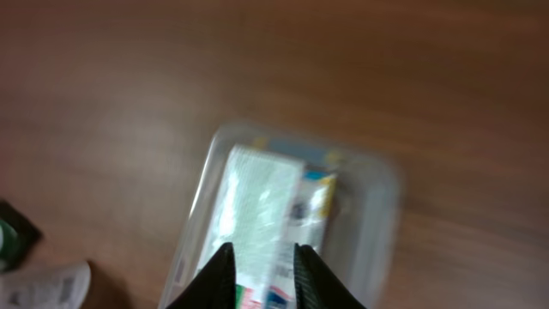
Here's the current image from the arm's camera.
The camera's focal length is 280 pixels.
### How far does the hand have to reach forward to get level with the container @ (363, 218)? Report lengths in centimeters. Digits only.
15.3

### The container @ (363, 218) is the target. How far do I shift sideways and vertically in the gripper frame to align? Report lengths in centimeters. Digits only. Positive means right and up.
[9.0, -10.2]

